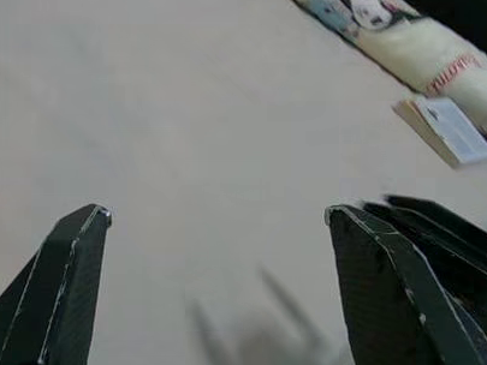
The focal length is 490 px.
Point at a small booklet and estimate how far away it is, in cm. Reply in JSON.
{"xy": [450, 129], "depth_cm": 78.9}
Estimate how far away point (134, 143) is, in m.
0.391
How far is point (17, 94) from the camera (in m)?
0.367
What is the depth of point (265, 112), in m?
0.552
